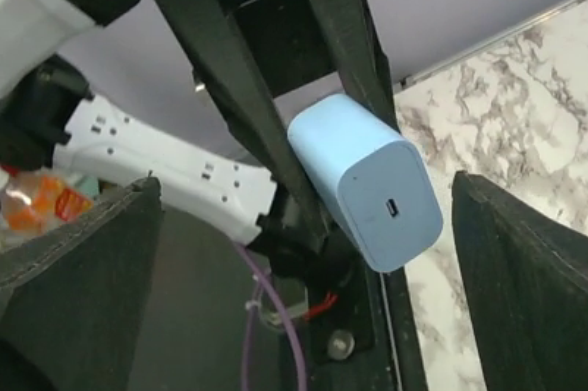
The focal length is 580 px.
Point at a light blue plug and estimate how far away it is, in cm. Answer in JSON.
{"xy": [365, 172], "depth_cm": 15.7}
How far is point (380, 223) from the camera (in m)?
0.164
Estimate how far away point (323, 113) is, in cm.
18.2
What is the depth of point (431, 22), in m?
0.781
